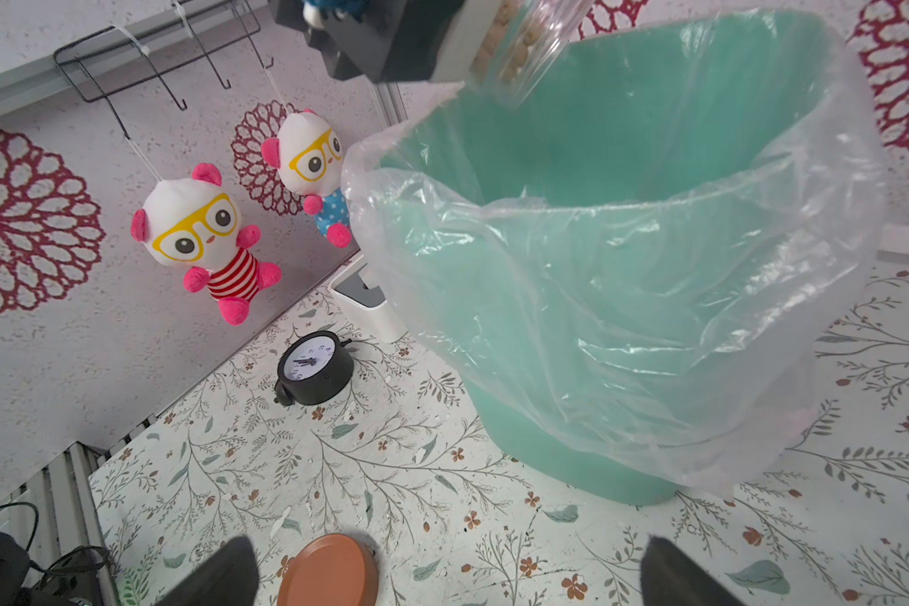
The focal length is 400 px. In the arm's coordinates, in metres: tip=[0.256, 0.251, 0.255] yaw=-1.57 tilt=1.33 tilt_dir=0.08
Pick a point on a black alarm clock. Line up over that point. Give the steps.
Black alarm clock: pixel (315, 366)
Going straight down, the gripper lands: below the image
Error right in the image ~ -0.243 m
Error up in the image ~ 0.313 m
Image right, in the arm's axes = (cos(yaw), sin(yaw)) = (cos(-1.57), sin(-1.57)) = (0.001, -1.000)
Image up, in the arm's axes = (-sin(yaw), cos(yaw)) = (1.000, 0.001)
Move = error right * image right + error up * image up = -0.243 * (0.001, -1.000) + 0.313 * (1.000, 0.001) = (0.313, 0.243) m
Goal = tip + move = (0.256, 0.251) + (0.313, 0.243) = (0.569, 0.494) m
Length of the move = sqrt(0.313**2 + 0.243**2) = 0.396 m
Lined up to begin with (within 0.02 m)? 0.396 >= 0.02, so no
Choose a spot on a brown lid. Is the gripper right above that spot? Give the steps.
Brown lid: pixel (327, 596)
Going straight down, the gripper lands: below the image
Error right in the image ~ -0.176 m
Error up in the image ~ 0.074 m
Image right, in the arm's axes = (cos(yaw), sin(yaw)) = (cos(-1.57), sin(-1.57)) = (0.001, -1.000)
Image up, in the arm's axes = (-sin(yaw), cos(yaw)) = (1.000, 0.001)
Move = error right * image right + error up * image up = -0.176 * (0.001, -1.000) + 0.074 * (1.000, 0.001) = (0.074, 0.176) m
Goal = tip + move = (0.256, 0.251) + (0.074, 0.176) = (0.330, 0.427) m
Length of the move = sqrt(0.074**2 + 0.176**2) = 0.191 m
Lined up (within 0.02 m)? 0.191 >= 0.02, so no
